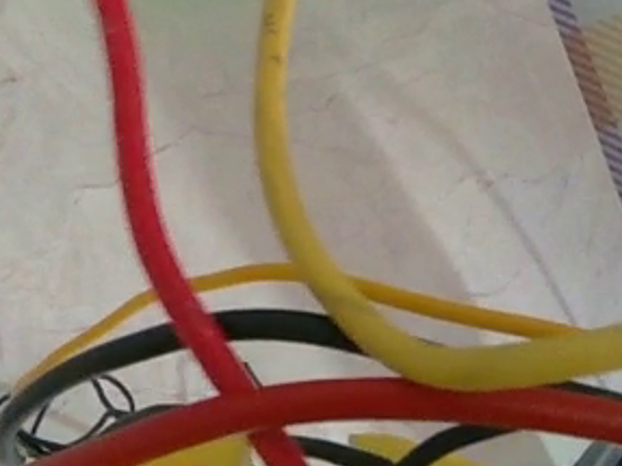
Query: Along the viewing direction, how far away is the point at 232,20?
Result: 0.387 m
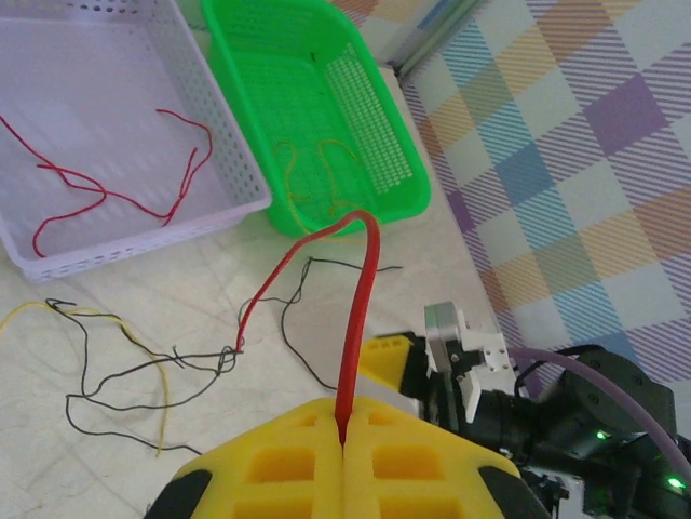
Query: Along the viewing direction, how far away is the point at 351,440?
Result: 0.072 m
